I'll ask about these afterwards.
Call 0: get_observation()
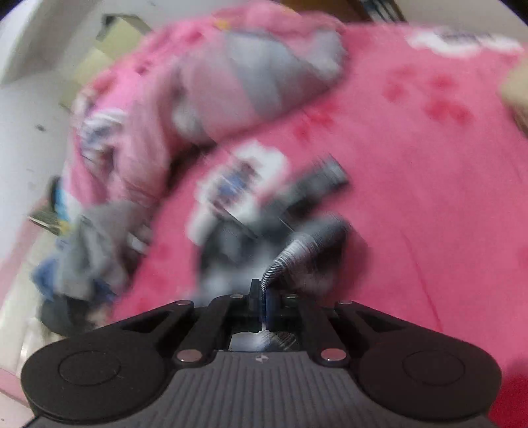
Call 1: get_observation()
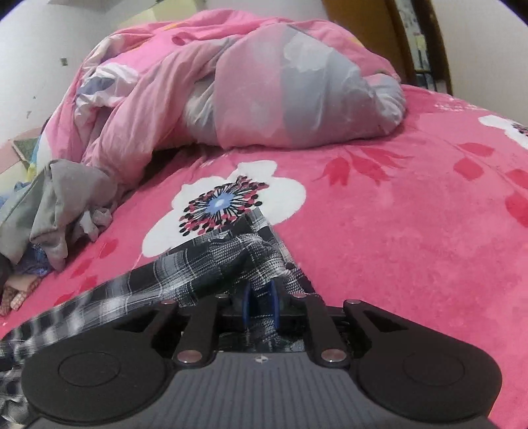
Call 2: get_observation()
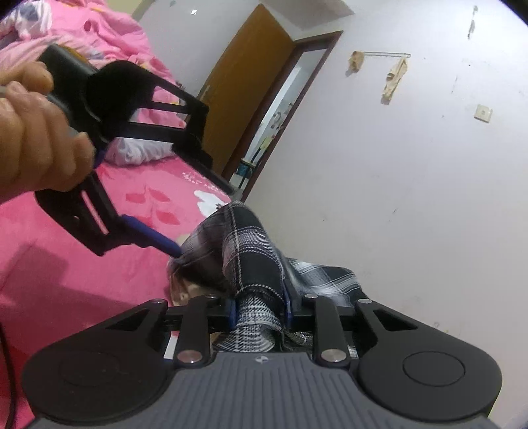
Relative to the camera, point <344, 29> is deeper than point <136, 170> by 1068 mm.
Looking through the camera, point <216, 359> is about 57 mm away.
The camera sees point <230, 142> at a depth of 2531 mm.
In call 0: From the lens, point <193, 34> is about 643 mm away.
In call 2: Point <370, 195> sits 1137 mm from the camera.
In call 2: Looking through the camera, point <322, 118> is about 1541 mm away.
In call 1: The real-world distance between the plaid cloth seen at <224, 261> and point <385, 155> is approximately 257 mm.
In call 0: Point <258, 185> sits 366 mm from the camera.
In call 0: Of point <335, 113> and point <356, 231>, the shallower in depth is point <356, 231>.
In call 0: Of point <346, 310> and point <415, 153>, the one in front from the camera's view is point <346, 310>.
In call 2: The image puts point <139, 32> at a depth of 765 mm.
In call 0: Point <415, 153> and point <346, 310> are 196 mm apart.
